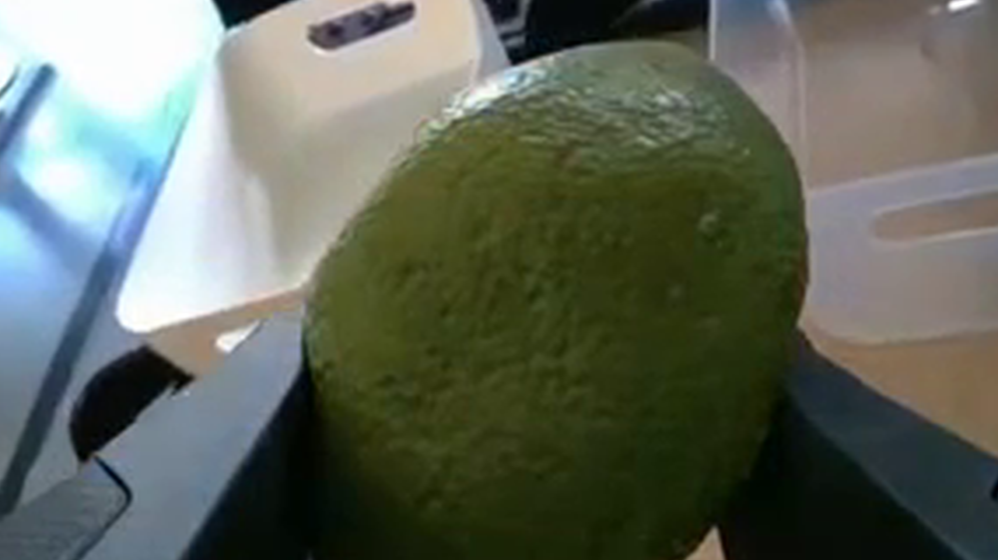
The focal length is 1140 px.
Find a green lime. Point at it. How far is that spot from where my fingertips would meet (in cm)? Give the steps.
Where the fingertips would meet: pixel (528, 366), depth ≈ 11.0 cm
Green lime: pixel (558, 351), depth ≈ 8.3 cm
Ahead = object depth - fingertip depth = 8.3 - 11.0 = -2.7 cm
Right of the fingertips ≈ 0.0 cm
Down from the fingertips ≈ -0.6 cm
Distance = sqrt(ahead^2 + right^2 + down^2) = sqrt((-2.7)^2 + 0.0^2 + (-0.6)^2) = 2.8 cm
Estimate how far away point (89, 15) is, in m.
3.325
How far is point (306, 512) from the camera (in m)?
0.079
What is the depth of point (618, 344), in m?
0.083
